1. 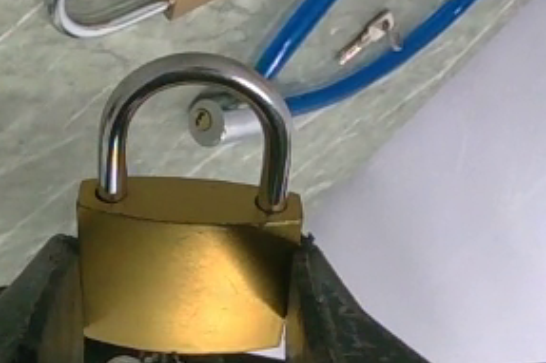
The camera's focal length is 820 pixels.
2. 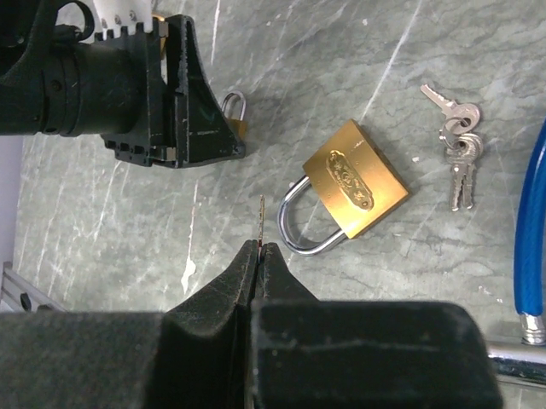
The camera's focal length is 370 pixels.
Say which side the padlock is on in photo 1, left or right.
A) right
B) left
B)
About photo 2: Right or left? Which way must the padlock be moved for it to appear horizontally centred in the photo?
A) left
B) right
A)
